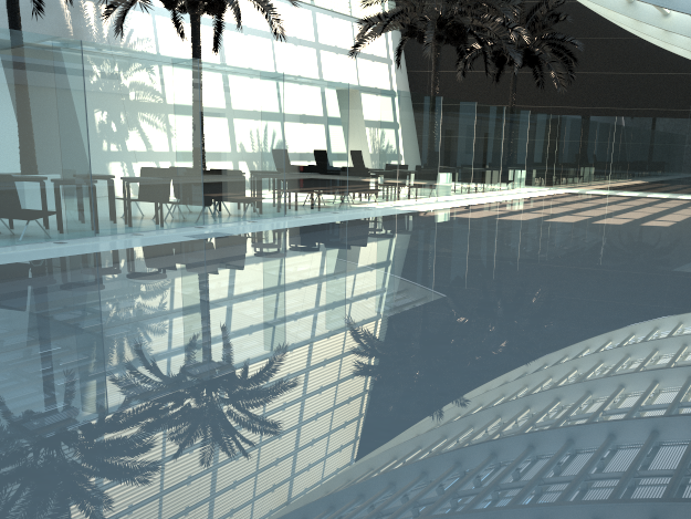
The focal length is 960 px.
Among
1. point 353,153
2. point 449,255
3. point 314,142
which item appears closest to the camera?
point 449,255

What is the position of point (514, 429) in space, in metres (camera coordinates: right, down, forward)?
(0.97, 0.95, 5.47)

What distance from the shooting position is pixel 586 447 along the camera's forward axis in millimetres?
5151

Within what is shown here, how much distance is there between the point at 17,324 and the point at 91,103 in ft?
23.8

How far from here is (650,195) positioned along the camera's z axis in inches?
1438

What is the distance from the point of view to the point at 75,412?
5.65 meters

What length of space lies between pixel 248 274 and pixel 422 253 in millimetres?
3669

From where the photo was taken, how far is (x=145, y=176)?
16.1 m

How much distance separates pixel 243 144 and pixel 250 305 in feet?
31.1

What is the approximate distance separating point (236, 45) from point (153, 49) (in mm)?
4174

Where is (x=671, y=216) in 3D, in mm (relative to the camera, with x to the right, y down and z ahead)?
(8337, -1103, 25245)

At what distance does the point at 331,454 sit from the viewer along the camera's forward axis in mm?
4948

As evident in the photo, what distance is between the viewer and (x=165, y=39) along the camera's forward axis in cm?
2782

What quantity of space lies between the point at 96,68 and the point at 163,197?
230 cm

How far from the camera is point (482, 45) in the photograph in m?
30.6

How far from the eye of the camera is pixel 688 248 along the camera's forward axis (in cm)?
1681

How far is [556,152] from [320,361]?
109 ft

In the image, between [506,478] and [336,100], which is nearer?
[506,478]

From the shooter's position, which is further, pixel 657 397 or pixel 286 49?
pixel 286 49

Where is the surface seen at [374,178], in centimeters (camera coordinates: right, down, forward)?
(69, -183, 2387)

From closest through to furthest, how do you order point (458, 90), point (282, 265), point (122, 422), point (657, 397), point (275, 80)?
1. point (122, 422)
2. point (657, 397)
3. point (282, 265)
4. point (275, 80)
5. point (458, 90)

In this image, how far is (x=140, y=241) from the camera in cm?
1491

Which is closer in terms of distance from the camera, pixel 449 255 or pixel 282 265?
pixel 282 265
